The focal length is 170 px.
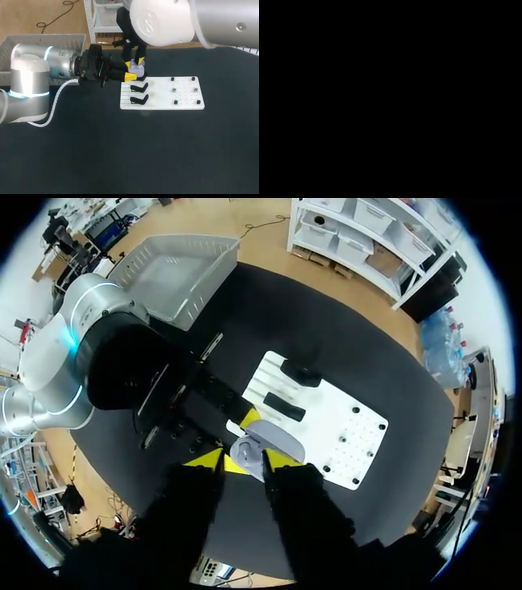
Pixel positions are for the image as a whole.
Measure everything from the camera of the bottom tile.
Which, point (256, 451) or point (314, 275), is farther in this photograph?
point (314, 275)

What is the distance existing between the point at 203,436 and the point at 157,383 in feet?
0.19

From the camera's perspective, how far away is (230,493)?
0.910 feet

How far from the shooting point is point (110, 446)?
295mm

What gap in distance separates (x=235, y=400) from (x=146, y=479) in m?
0.32

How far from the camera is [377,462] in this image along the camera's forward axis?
0.27 meters

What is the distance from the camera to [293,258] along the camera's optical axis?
1206 mm

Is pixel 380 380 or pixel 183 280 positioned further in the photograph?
pixel 183 280

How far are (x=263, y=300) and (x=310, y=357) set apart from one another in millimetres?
151

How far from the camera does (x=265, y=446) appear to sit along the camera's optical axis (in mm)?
117

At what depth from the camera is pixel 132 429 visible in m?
0.30

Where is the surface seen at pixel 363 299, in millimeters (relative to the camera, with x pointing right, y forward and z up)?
(979, 1115, 772)

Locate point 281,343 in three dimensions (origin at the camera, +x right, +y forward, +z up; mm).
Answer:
(58, 309, 84)

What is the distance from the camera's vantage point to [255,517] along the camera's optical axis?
0.27 m

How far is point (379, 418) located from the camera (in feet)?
0.90

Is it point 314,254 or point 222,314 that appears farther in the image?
point 314,254

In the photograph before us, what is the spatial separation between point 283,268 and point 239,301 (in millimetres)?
1248
